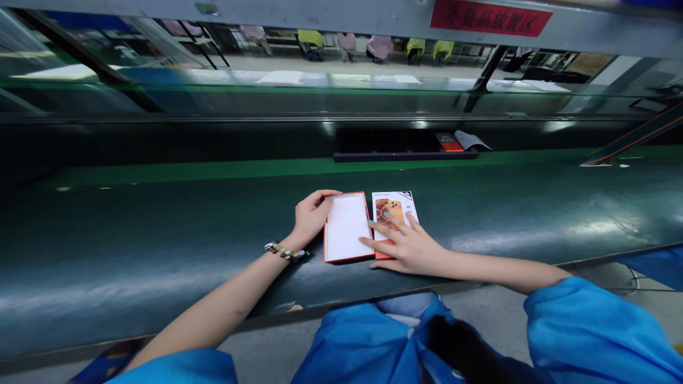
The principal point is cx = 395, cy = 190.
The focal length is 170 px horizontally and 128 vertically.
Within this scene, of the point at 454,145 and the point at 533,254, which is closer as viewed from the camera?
the point at 533,254

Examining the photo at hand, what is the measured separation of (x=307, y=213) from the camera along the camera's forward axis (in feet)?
1.031

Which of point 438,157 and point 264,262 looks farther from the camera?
point 438,157

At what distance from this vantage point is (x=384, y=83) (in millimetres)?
1080

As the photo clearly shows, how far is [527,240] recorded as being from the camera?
1.280 feet

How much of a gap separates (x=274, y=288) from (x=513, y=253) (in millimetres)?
480

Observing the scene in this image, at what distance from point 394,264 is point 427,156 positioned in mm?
419

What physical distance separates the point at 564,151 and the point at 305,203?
945 millimetres

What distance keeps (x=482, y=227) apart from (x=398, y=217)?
8.66 inches

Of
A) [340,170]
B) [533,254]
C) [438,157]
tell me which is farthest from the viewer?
[438,157]

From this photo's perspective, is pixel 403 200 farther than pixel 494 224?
No

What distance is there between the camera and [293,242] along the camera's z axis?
29.4cm

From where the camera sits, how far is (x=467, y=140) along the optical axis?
0.643 metres

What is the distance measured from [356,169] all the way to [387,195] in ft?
0.613

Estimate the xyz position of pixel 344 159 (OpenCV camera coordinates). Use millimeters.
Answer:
(-155, -127, 510)

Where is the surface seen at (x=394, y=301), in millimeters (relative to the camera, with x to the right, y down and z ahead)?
(-1, 349, 394)

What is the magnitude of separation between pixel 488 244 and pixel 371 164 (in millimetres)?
412

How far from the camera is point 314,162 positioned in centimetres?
51.7

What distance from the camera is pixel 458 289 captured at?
0.901m

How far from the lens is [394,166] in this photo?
0.518 meters

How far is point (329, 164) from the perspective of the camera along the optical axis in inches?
20.17

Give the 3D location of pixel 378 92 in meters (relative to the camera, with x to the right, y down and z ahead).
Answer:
(-0.108, -0.867, 1.102)

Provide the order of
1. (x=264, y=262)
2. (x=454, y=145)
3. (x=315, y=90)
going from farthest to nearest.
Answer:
(x=315, y=90) > (x=454, y=145) > (x=264, y=262)
